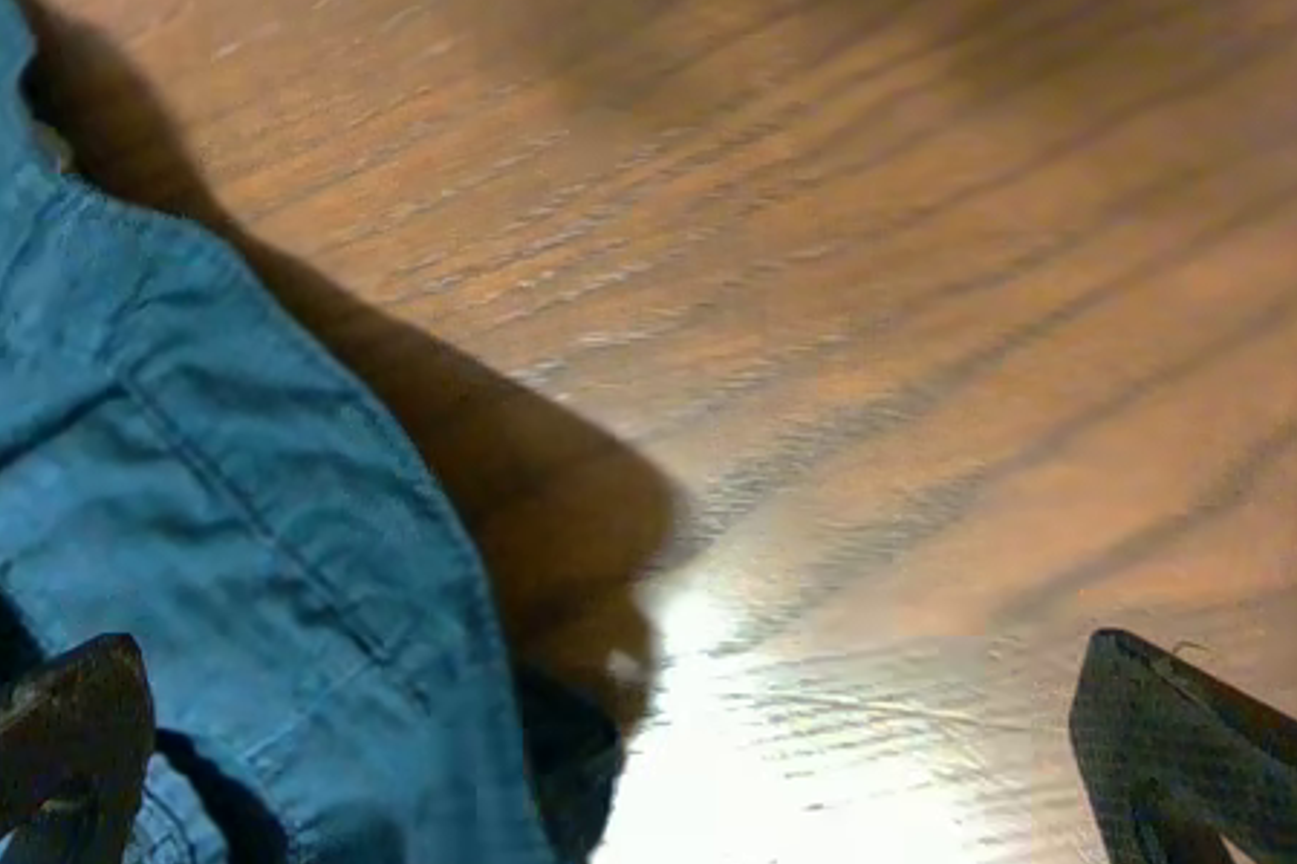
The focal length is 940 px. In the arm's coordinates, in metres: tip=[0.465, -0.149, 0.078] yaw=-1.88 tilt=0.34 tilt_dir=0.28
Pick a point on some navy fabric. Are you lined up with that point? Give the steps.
Navy fabric: at (41, 452)
Going straight down, the gripper lands at: (698, 485)
Error right in the image ≈ -0.138 m
Error up in the image ≈ 0.001 m
Image right, in the arm's axes = (cos(yaw), sin(yaw)) = (cos(-1.88), sin(-1.88)) = (-0.304, -0.953)
Image up, in the arm's axes = (-sin(yaw), cos(yaw)) = (0.953, -0.304)
Move = error right * image right + error up * image up = -0.138 * (-0.304, -0.953) + 0.001 * (0.953, -0.304) = (0.043, 0.131) m
Target = tip + move = (0.465, -0.149) + (0.043, 0.131) = (0.508, -0.018) m
Length of the move = sqrt(0.043^2 + 0.131^2) = 0.138 m
Lined up (within 0.02 m)? 0.138 >= 0.02, so no
